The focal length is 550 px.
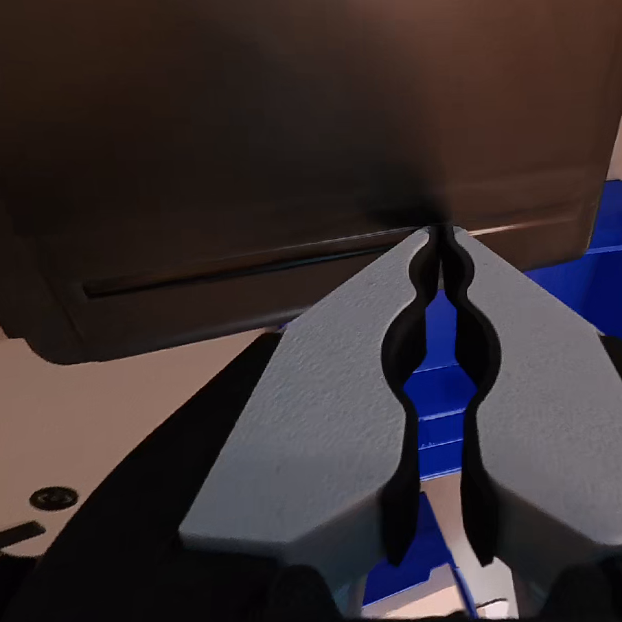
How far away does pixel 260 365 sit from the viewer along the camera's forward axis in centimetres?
9.3

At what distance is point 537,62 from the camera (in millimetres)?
120

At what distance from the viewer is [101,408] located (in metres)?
0.48

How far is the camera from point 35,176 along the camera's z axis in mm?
128

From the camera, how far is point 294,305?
0.16m

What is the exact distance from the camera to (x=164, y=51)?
0.373 ft

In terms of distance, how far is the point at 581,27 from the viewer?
0.12 m

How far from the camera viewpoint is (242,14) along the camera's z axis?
11.0 cm

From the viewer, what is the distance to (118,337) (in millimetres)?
158
